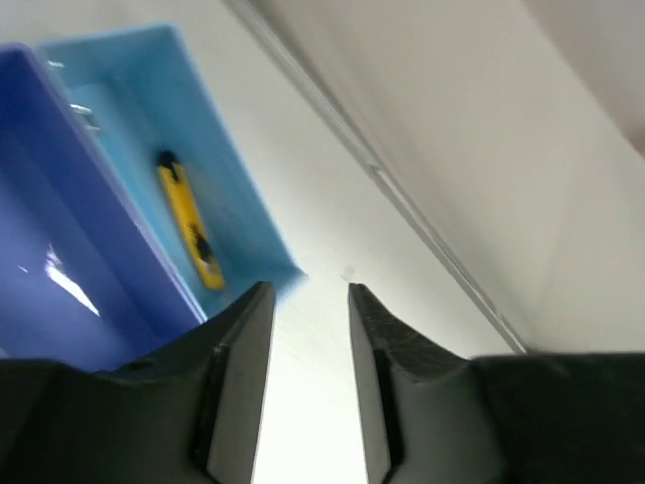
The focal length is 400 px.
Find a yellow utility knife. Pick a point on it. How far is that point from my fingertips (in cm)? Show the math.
Where the fingertips would meet: pixel (309, 290), depth ≈ 14.9 cm
Yellow utility knife: pixel (168, 165), depth ≈ 26.7 cm
Ahead = object depth - fingertip depth = 26.7 - 14.9 = 11.8 cm
Right of the fingertips ≈ -10.1 cm
Down from the fingertips ≈ -7.2 cm
Total distance = √(ahead² + right² + down²) = √(11.8² + (-10.1)² + (-7.2)²) = 17.1 cm
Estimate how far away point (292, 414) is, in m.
0.341
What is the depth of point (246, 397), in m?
0.097
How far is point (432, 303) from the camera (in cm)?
53.8
